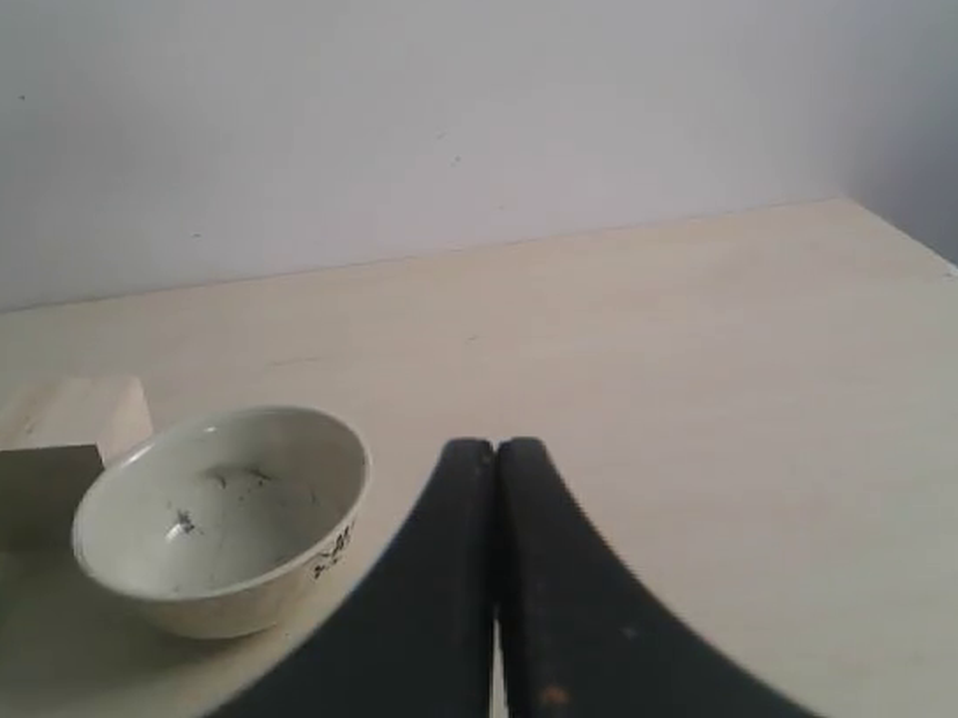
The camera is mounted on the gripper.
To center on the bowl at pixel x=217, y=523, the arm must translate left.
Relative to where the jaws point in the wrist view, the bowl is nineteen centimetres down.
